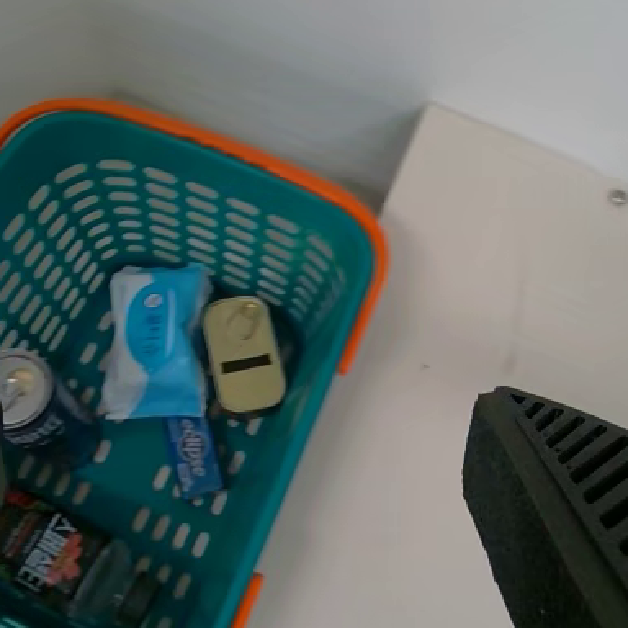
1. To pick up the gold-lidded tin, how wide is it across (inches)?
2.4 in
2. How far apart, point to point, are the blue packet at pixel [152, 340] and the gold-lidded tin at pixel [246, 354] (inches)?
3.1 in
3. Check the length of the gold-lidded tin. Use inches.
4.1 in
